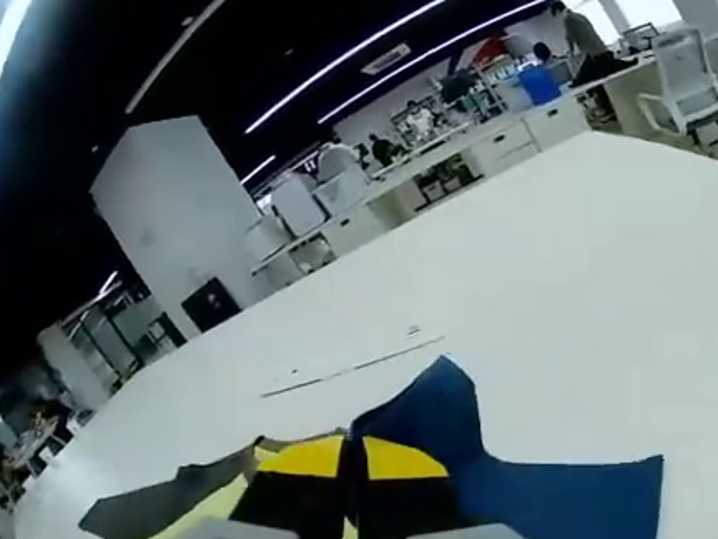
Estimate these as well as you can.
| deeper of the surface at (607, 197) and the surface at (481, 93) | surface at (481, 93) |
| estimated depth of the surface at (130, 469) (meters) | 0.480 |
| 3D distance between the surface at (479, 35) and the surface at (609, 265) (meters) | 6.286 |
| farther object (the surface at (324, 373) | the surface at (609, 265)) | surface at (324, 373) |
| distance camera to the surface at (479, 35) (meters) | 4.774 |
